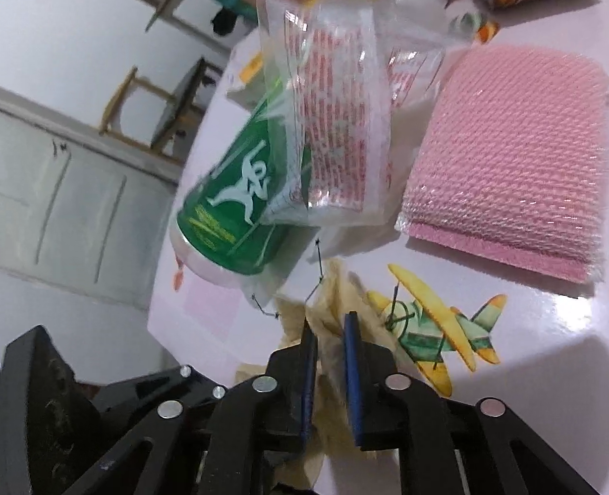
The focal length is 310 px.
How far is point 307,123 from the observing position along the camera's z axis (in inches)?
5.07

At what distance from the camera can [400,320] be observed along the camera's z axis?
13.3 centimetres

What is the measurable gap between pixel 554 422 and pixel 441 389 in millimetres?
52

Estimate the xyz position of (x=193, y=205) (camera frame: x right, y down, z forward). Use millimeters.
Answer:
(-61, -23, 160)

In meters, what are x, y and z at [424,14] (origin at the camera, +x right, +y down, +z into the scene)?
(0.065, -0.134, 0.127)

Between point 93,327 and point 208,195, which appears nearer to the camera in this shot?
point 208,195

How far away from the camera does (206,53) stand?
1.492 meters

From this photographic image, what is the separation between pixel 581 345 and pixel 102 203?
74.40 inches

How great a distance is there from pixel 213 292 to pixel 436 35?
265 millimetres

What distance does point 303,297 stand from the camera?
0.187 meters

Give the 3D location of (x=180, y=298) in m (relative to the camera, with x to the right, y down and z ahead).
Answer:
(-0.142, 0.057, 0.326)

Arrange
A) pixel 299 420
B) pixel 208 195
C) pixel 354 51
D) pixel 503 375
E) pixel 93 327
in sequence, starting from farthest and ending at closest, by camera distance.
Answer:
pixel 93 327
pixel 208 195
pixel 354 51
pixel 503 375
pixel 299 420

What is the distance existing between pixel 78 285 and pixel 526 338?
6.160 ft

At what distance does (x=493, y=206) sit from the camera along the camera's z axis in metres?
0.089

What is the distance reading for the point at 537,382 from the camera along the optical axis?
8.1 cm

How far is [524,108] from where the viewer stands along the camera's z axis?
8.7 centimetres

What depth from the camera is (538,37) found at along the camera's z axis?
4.11 inches

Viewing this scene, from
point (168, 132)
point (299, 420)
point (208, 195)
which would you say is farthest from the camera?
point (168, 132)

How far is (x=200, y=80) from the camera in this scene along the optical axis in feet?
3.930

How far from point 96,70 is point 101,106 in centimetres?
22.6

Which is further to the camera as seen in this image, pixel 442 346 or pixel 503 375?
pixel 442 346

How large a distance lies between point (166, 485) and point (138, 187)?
1859 mm
